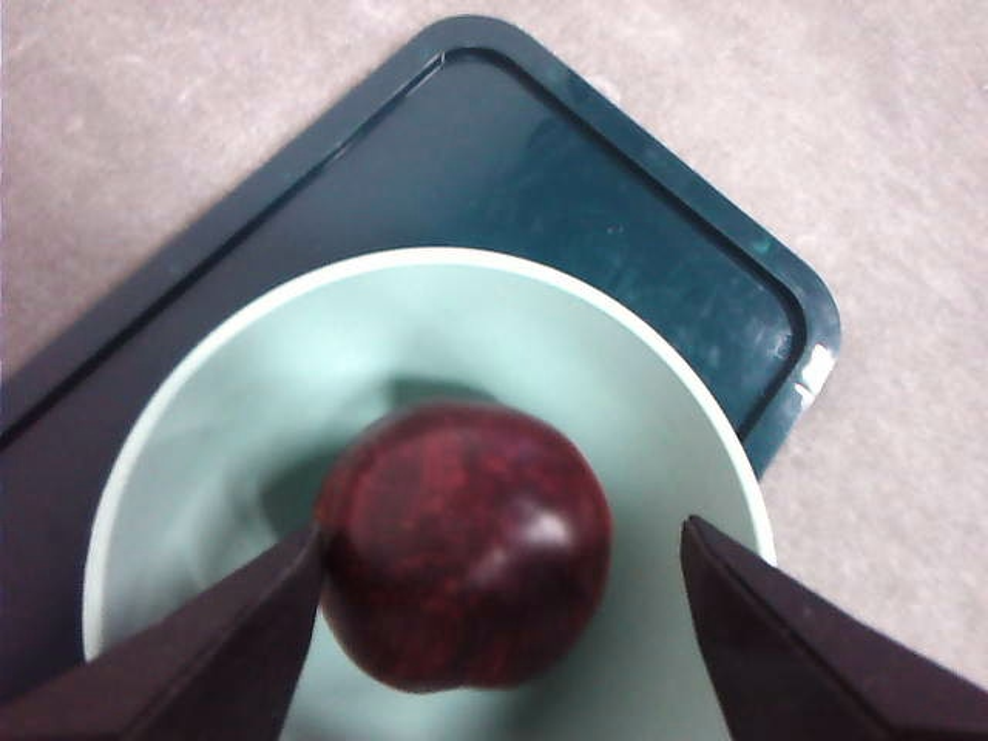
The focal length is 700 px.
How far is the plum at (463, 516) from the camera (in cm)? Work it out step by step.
Physical span: about 5.2 cm
Edges: (455, 402), (475, 687)
Span in the image = sqrt((475 - 455)^2 + (687 - 402)^2) = 286 px
Distance = focal length * physical span / span in the image = 700 * 5.2 / 286 = 12.7 cm
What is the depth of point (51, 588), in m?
0.160
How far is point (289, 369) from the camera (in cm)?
15.1
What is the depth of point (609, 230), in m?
0.218
